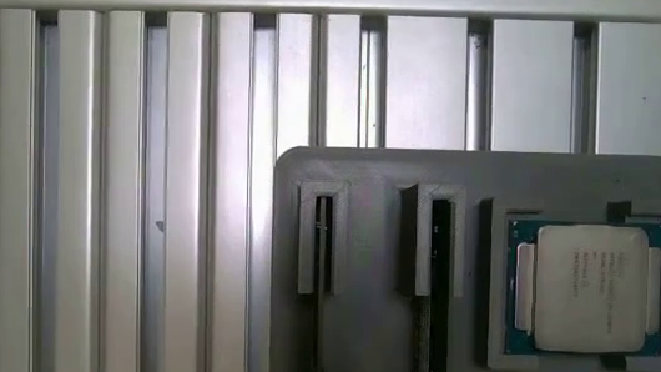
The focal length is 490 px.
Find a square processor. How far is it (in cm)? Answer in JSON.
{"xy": [584, 281], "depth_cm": 16.1}
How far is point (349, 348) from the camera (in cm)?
17.4
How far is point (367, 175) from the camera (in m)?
0.17
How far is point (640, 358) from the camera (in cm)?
16.5
